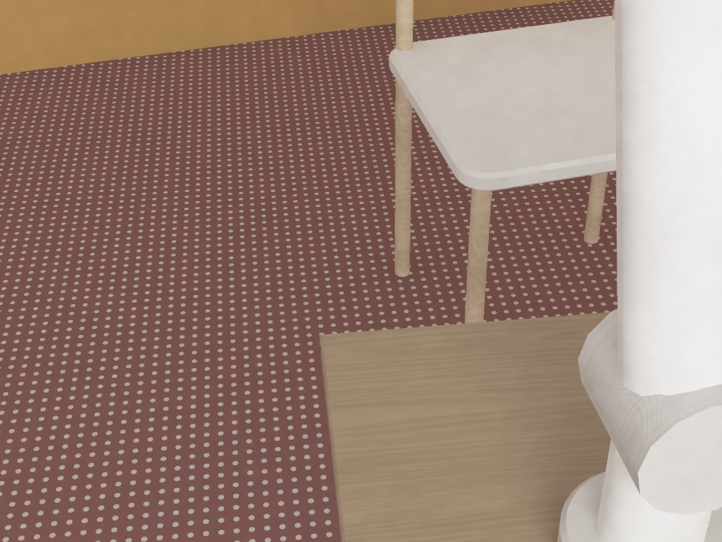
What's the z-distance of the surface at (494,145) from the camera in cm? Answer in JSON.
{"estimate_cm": 160.7}

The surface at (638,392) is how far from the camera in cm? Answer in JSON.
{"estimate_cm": 69.8}

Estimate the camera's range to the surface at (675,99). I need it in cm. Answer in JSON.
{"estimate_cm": 55.5}

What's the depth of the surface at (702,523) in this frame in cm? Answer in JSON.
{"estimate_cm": 76.6}

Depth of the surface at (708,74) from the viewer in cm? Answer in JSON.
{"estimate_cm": 54.4}

